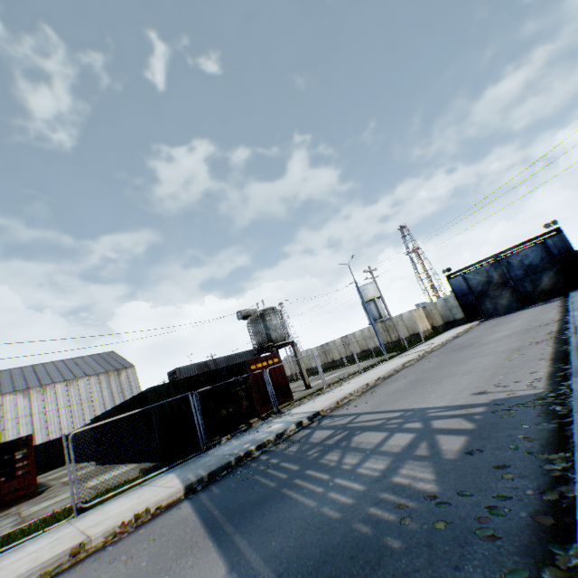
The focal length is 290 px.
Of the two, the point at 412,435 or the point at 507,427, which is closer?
the point at 507,427

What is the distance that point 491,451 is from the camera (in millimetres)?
4164

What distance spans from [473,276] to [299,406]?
29.1 meters

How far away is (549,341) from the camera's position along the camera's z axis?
9.96 meters

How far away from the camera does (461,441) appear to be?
4.80 m

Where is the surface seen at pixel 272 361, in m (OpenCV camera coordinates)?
(-1.01, 4.41, 17.53)

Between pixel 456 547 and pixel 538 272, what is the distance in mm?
35766

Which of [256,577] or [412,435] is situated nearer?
[256,577]

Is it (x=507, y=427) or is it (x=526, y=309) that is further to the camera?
(x=526, y=309)

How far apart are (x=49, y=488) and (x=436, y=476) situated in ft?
70.4

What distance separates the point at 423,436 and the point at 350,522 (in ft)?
8.64

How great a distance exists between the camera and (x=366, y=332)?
1538 inches

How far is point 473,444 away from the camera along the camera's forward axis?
4539mm

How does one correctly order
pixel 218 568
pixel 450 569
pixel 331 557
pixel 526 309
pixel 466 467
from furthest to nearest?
pixel 526 309 → pixel 466 467 → pixel 218 568 → pixel 331 557 → pixel 450 569

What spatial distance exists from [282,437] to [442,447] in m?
5.86

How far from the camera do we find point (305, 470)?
5.95 meters

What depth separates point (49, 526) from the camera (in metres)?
7.87

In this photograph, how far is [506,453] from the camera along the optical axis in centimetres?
396

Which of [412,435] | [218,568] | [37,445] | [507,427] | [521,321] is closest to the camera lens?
[218,568]

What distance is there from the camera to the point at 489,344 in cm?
1398

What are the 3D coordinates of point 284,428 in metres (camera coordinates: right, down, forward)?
(-0.14, 4.76, 9.85)

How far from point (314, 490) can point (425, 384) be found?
6.78m

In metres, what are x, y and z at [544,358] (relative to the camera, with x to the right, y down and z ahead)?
(7.09, 1.95, 8.03)
